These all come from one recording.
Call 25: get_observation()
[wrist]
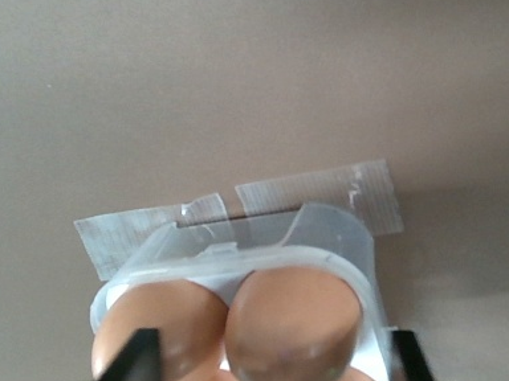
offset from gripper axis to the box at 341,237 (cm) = 2.1 right, 3.4 up
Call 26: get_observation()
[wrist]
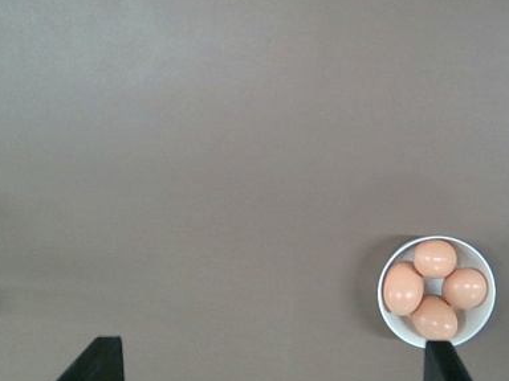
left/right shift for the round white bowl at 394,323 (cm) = 9.9 right
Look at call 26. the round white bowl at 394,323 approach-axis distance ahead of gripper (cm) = 35.0
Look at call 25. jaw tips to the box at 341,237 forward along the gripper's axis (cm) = 1.3
